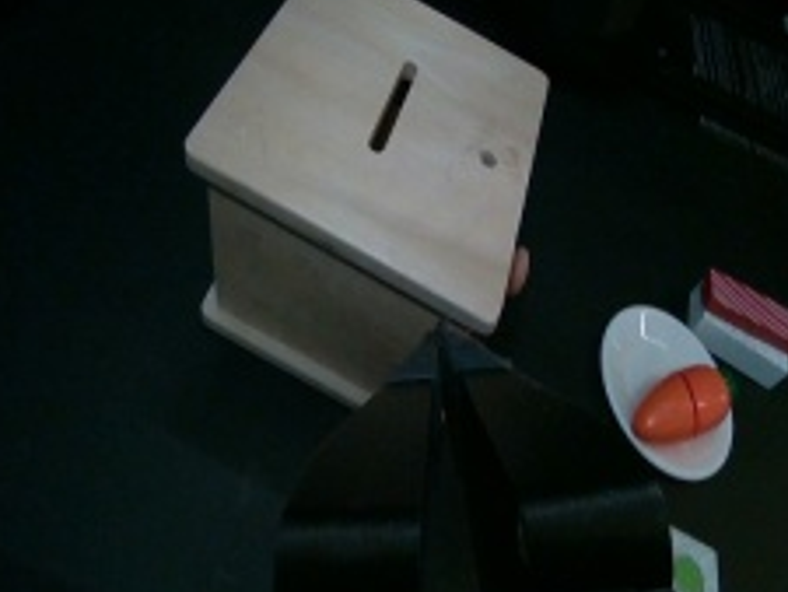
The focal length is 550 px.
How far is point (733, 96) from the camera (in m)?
0.555
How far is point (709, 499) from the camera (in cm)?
35.3
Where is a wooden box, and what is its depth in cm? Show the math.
Pixel: (365, 166)
Edge pixels: (211, 105), (506, 273)
Size in the image = sqrt((506 - 211)**2 + (273 - 105)**2) = 339 px
Physical size ~ 14.4 cm
Distance = focal length * physical size / size in the image = 550 * 14.4 / 339 = 23.4 cm
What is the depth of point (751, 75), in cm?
61.3
